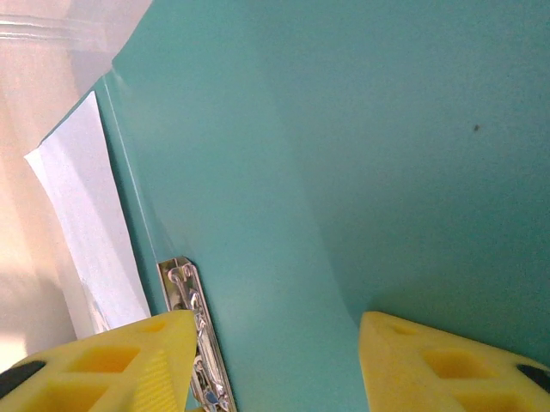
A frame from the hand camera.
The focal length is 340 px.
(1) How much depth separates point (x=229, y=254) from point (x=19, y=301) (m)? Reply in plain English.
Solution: Point (x=19, y=301) is farther from the camera than point (x=229, y=254) by 0.466 m.
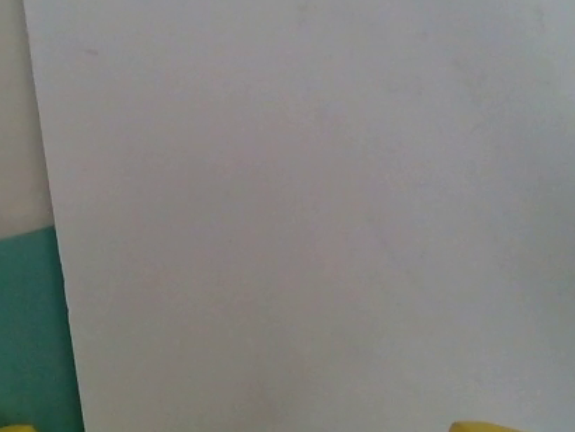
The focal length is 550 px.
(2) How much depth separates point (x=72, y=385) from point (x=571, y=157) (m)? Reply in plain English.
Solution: Point (x=571, y=157) is farther from the camera than point (x=72, y=385) by 0.069 m.
